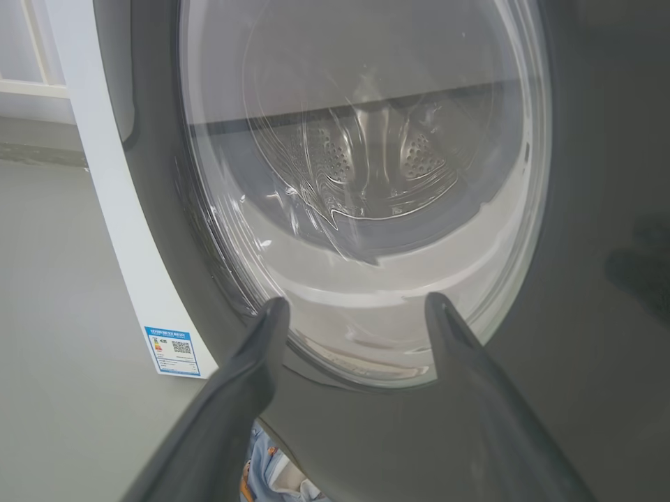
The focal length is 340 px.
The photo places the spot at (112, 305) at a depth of 73 cm.
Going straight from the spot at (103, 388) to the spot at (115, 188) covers 37 cm.
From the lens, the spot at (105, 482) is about 47 cm away.
